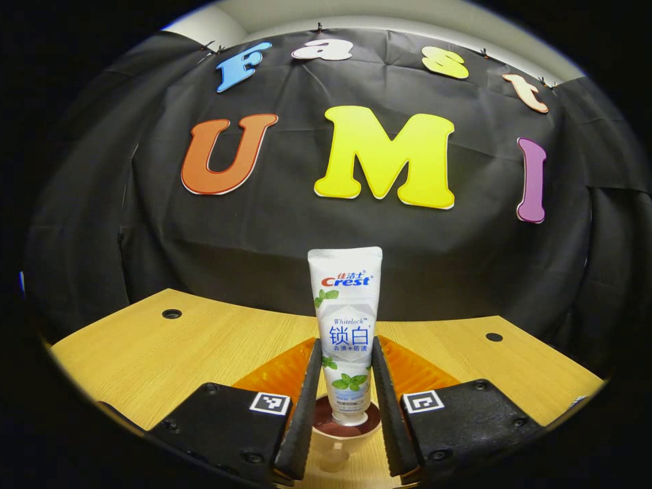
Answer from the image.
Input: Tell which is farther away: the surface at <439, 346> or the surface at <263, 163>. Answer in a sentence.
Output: It would be the surface at <263, 163>.
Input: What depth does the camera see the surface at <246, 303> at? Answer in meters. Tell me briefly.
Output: Roughly 0.510 metres from the viewpoint.
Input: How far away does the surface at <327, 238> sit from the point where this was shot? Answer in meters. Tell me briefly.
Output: About 0.484 metres.
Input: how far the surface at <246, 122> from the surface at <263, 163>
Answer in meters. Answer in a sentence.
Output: I get 0.171 metres.
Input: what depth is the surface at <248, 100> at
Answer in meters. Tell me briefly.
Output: Around 0.482 metres.
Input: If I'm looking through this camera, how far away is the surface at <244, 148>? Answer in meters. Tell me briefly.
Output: 0.483 metres from the camera.
